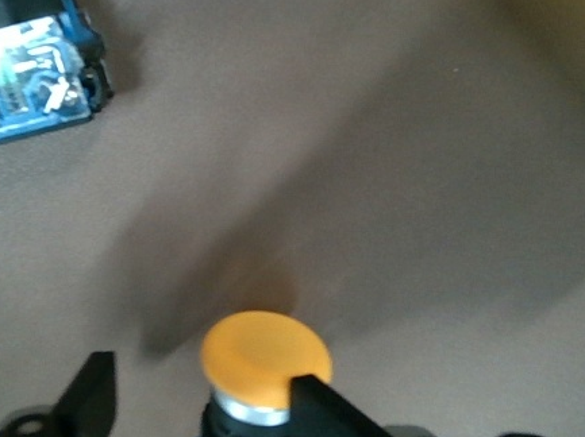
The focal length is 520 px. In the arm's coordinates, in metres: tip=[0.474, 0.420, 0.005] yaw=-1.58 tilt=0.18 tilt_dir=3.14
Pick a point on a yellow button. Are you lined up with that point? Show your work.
Yellow button: at (262, 383)
Spot straight below the gripper: (210, 380)
Offset right in the image ≈ 0.015 m
Offset up in the image ≈ 0.014 m
Image right, in the arm's axes = (cos(yaw), sin(yaw)) = (cos(-1.58), sin(-1.58)) = (-0.009, -1.000)
Image up, in the arm's axes = (-sin(yaw), cos(yaw)) = (1.000, -0.009)
Move = offset right × image right + offset up × image up = 0.015 × (-0.009, -1.000) + 0.014 × (1.000, -0.009) = (0.014, -0.015) m
Target = tip + move = (0.474, 0.420) + (0.014, -0.015) = (0.488, 0.405) m
Length of the move = √(0.014² + (-0.015)²) = 0.021 m
Lined up (within 0.02 m)? 0.021 ≥ 0.02, so no
